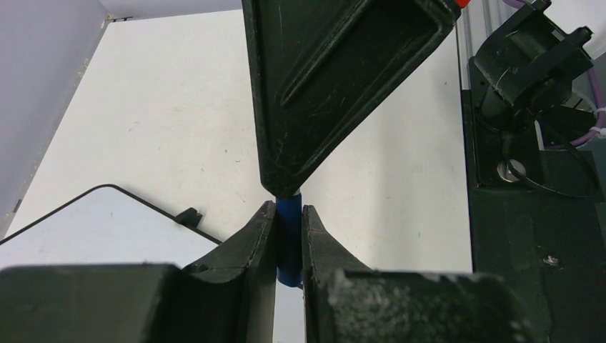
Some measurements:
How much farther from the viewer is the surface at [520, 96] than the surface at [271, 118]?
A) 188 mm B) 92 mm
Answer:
A)
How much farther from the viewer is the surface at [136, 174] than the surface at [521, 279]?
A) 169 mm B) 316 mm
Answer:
A)
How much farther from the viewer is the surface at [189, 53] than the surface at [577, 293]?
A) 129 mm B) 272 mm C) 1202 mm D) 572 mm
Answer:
B)
